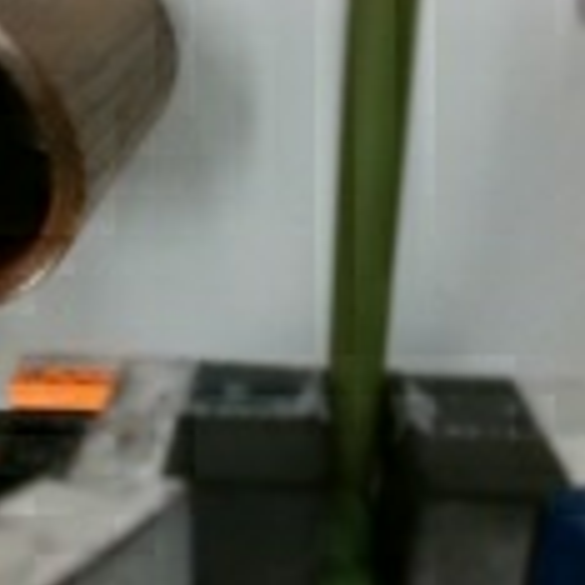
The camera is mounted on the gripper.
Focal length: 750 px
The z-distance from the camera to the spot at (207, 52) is 32.7 centimetres.
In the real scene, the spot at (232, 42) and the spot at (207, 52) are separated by 1.2 centimetres, point to point.
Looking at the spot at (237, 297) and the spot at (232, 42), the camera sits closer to the spot at (232, 42).
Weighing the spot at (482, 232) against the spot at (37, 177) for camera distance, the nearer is the spot at (37, 177).
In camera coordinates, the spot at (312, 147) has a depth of 34.3 centimetres.
